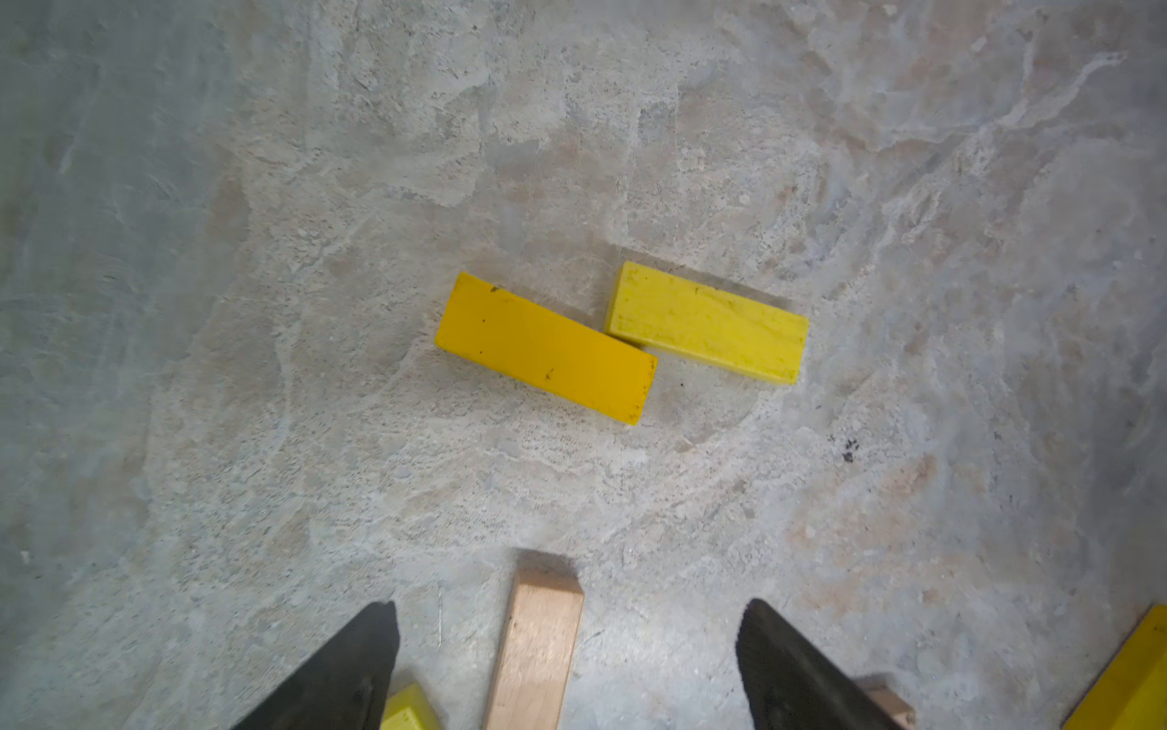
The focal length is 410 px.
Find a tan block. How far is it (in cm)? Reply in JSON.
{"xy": [537, 651], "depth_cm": 16.4}
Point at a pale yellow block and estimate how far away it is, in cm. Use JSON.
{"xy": [707, 322], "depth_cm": 17.1}
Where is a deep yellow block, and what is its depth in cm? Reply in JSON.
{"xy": [546, 347], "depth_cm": 16.3}
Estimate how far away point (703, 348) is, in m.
0.170
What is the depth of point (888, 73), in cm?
19.3
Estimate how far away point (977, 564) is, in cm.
20.6
